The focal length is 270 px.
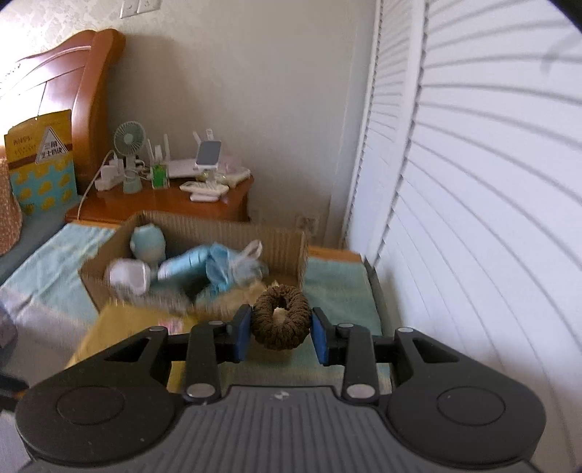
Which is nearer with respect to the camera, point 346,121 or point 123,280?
point 123,280

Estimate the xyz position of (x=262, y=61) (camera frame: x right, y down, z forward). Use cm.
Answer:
(-5.8, -58.4, 69.6)

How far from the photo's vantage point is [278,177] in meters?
0.90

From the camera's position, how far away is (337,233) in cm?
95.4

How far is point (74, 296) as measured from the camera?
0.28 metres

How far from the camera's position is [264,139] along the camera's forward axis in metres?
0.83

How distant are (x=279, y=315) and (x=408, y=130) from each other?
290mm

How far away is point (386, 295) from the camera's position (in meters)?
0.33

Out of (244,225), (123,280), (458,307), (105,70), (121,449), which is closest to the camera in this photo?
(121,449)

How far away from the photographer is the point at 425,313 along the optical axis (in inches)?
8.81

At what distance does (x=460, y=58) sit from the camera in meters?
0.16

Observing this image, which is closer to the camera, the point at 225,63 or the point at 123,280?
the point at 123,280

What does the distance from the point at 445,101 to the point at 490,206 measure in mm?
130

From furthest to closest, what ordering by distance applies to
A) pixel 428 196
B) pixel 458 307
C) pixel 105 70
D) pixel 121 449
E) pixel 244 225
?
pixel 105 70, pixel 244 225, pixel 428 196, pixel 458 307, pixel 121 449

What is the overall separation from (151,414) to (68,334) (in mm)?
289

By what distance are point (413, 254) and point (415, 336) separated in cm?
21.2

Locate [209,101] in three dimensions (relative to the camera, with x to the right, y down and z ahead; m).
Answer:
(-0.236, -0.484, 0.773)

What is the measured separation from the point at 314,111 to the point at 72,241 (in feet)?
2.44

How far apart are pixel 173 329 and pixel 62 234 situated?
0.40m

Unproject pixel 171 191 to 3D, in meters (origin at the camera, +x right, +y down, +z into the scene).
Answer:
(-0.311, -0.163, 0.711)

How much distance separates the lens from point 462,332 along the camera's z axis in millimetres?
158

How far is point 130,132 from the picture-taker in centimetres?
63.3

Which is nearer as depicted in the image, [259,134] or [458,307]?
[458,307]
